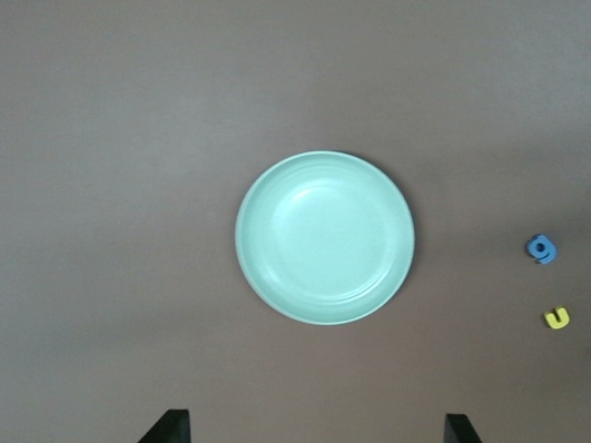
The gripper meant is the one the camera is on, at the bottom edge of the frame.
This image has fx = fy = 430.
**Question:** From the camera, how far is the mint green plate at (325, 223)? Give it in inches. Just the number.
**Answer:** 19.8

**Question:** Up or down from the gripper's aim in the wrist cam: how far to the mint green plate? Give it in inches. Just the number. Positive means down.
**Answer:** -3.5

